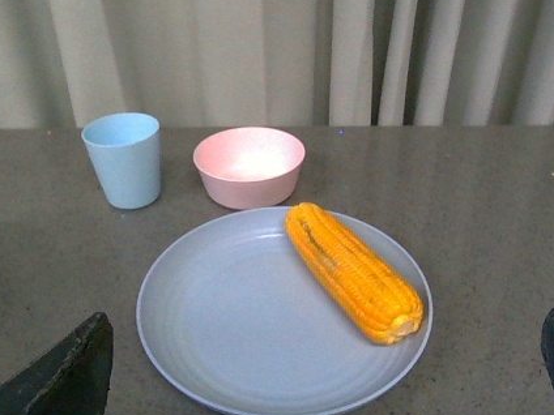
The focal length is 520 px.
Between pixel <373, 24> and pixel <150, 214>, the one that lies farther from the camera is pixel <373, 24>.
The real-world distance between pixel <410, 196> and pixel <318, 218> is approximately 16cm.
The depth of pixel <318, 218> is 46cm.
In the comparison between pixel <523, 321> and pixel <410, 196>, the closer to the camera is pixel <523, 321>.
From the lens, pixel <135, 103> is about 72cm away.
The camera depth at pixel <7, 270> is 48cm.
The distance from pixel <135, 103> to pixel <7, 270> is 32cm.
